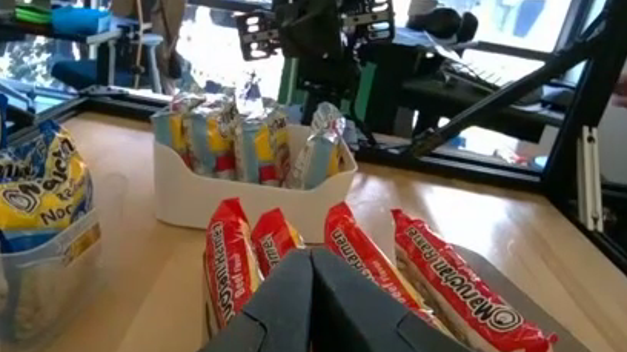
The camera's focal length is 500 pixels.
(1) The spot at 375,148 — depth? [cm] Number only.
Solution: 76.2
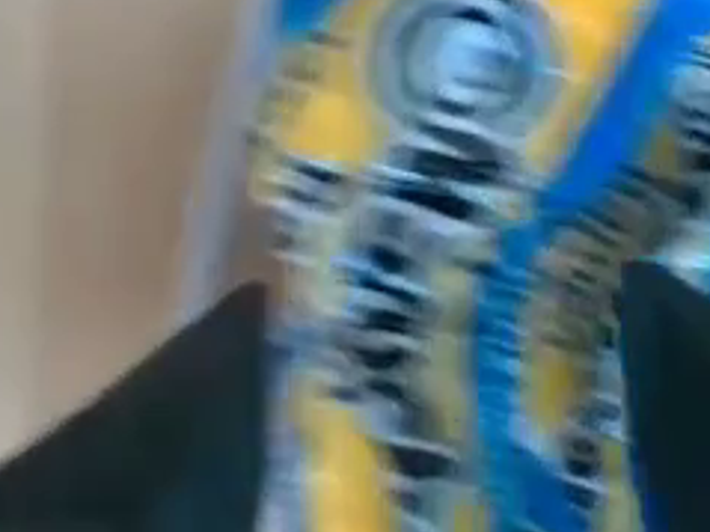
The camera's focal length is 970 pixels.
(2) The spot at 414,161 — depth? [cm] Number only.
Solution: 13.4
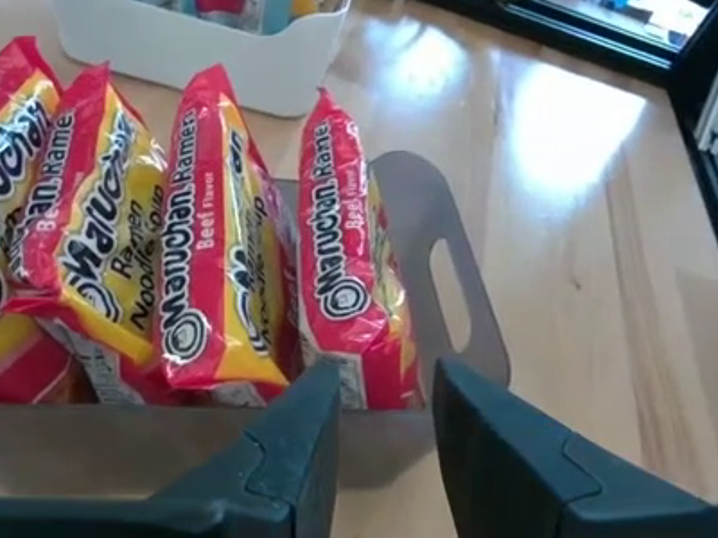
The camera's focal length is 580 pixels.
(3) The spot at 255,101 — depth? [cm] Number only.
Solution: 39.6
